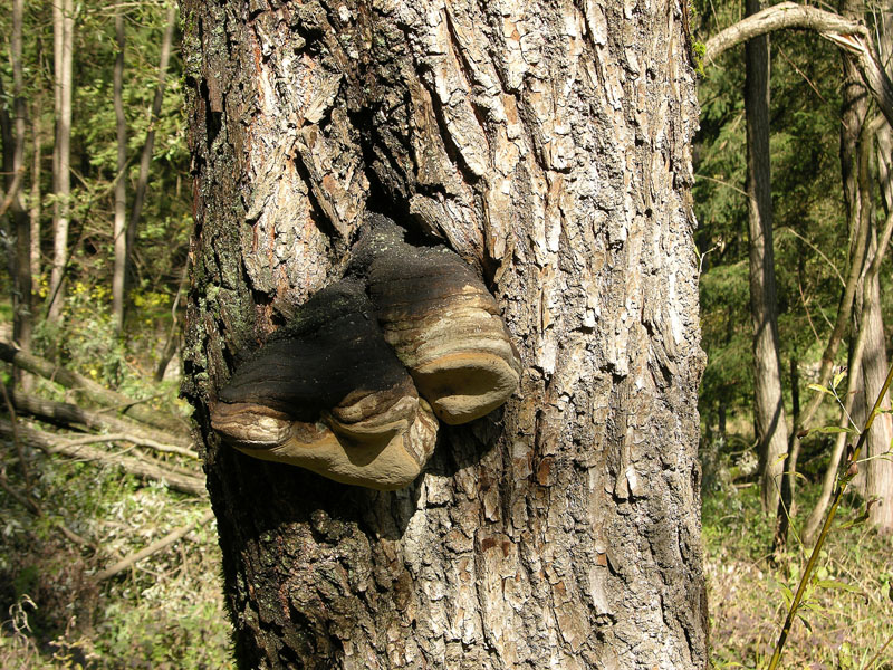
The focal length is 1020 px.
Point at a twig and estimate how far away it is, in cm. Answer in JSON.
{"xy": [133, 441], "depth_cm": 411.7}
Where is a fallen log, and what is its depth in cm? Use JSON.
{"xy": [99, 424], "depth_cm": 415.4}
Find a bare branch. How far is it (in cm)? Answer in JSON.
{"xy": [153, 547], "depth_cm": 370.7}
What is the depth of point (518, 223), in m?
1.85
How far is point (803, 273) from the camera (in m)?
5.85
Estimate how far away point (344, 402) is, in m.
1.79
